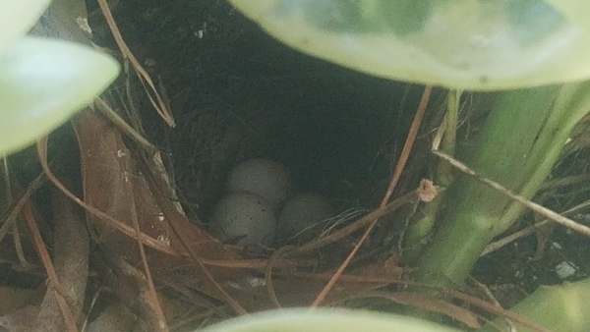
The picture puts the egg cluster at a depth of 25 centimetres.
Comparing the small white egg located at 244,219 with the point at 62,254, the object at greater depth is the small white egg located at 244,219.
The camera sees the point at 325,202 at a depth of 25 centimetres.
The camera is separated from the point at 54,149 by 19 centimetres.
